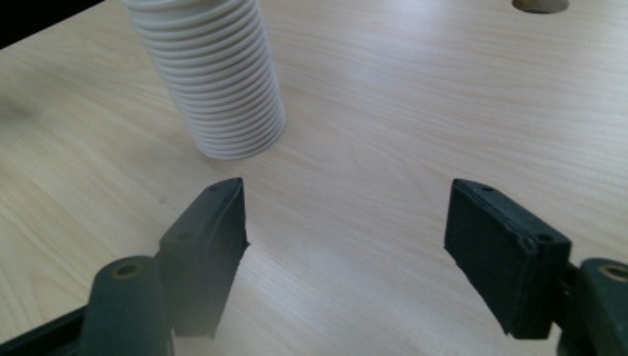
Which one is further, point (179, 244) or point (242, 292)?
point (242, 292)

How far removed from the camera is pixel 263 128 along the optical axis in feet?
0.761

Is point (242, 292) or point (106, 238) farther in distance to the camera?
point (106, 238)

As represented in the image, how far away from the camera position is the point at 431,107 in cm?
24.9

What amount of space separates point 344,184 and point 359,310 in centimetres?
7.9

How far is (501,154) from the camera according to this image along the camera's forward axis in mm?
211

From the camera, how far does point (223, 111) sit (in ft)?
0.682

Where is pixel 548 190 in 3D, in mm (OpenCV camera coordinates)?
(135, 7, 190)

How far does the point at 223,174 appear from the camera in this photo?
231mm

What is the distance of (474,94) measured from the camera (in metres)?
0.251

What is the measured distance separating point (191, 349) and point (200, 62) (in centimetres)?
14.7

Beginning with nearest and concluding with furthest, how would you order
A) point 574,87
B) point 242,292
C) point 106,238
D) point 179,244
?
point 179,244 → point 242,292 → point 106,238 → point 574,87

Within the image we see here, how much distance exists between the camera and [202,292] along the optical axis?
71mm

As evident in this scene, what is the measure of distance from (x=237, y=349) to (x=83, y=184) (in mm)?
176

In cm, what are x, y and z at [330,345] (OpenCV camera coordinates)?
(0.7, 7.7, 15.2)

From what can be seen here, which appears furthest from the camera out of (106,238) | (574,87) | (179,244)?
(574,87)

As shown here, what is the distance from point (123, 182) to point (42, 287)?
0.259ft

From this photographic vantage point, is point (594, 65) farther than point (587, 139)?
Yes

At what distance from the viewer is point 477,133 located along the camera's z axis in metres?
0.225

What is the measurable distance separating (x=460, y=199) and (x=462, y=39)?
0.875 feet

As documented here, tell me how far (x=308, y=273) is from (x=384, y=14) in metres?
0.297

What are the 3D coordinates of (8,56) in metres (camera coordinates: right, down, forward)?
(-0.379, -0.151, 0.418)

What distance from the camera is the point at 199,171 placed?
0.775 ft
